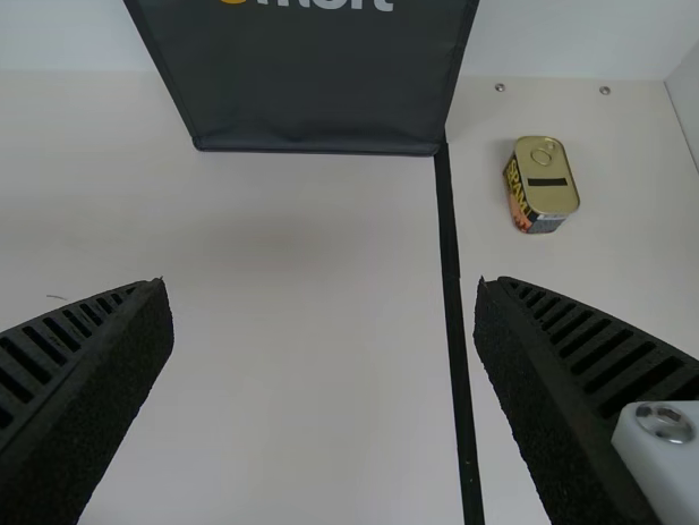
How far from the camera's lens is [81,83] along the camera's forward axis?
574mm

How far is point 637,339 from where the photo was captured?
0.264 feet

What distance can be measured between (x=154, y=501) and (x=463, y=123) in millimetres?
518

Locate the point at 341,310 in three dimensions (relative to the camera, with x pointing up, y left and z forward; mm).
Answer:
(-48, 8, 449)

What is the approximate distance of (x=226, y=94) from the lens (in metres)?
0.456

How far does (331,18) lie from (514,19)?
10.30 inches

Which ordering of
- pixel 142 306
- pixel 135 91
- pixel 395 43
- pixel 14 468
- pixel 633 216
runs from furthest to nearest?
1. pixel 135 91
2. pixel 633 216
3. pixel 395 43
4. pixel 142 306
5. pixel 14 468

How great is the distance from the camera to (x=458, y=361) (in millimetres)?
429

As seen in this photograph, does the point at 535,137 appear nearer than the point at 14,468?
No

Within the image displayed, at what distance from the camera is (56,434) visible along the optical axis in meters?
0.069

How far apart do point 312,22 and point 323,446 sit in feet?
1.217

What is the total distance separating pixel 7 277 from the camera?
18.14 inches

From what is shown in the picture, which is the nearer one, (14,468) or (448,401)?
(14,468)

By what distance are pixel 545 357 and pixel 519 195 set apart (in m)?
0.425

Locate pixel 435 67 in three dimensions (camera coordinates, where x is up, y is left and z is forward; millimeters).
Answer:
(185, -82, 420)

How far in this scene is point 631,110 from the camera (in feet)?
1.854

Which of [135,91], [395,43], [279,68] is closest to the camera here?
[395,43]

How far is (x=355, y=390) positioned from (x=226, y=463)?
0.426ft

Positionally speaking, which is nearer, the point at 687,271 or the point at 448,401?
the point at 448,401

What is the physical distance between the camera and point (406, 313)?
44.9 cm

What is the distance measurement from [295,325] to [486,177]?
0.279 metres

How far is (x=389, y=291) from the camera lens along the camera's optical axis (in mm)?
458

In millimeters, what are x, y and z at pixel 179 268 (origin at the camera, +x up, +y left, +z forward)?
(-6, 178, 467)
